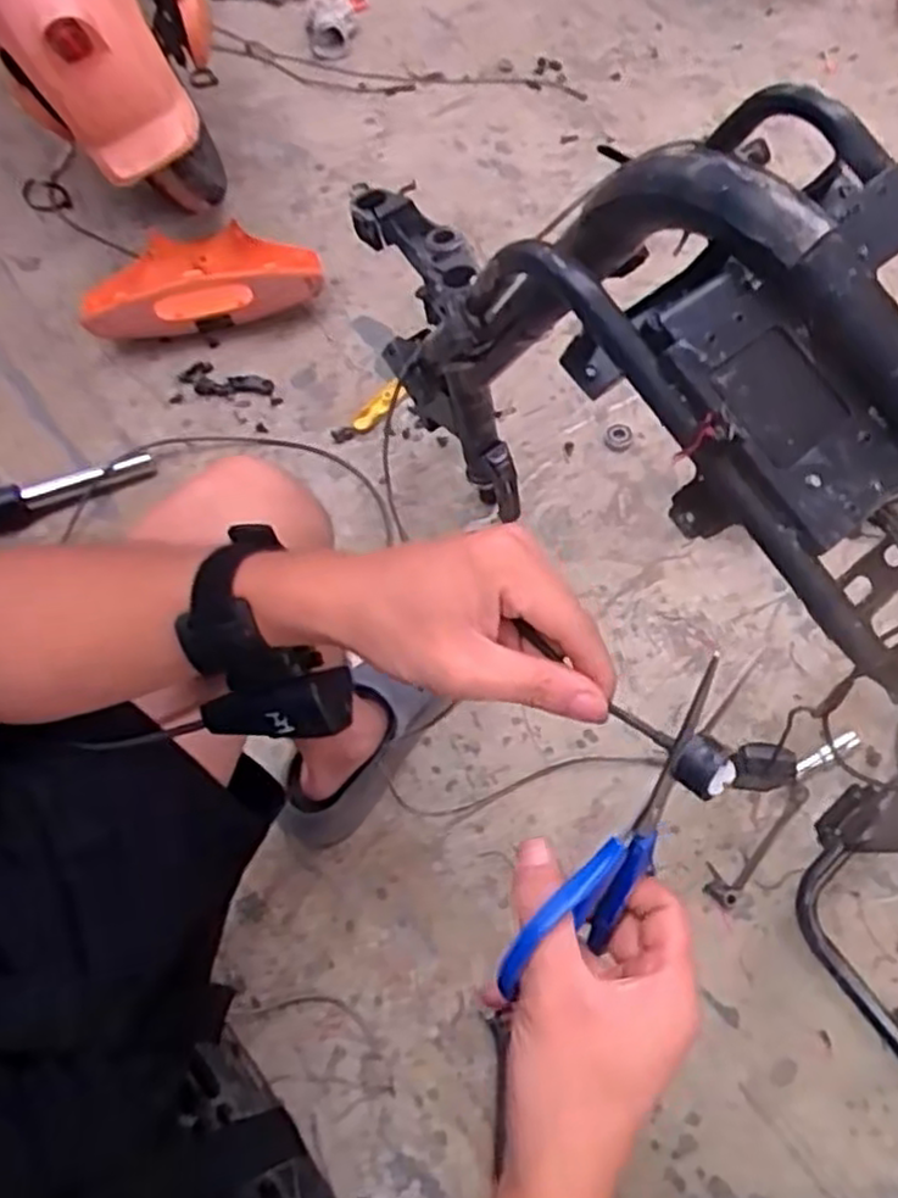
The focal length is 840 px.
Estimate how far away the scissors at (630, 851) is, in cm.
32.7
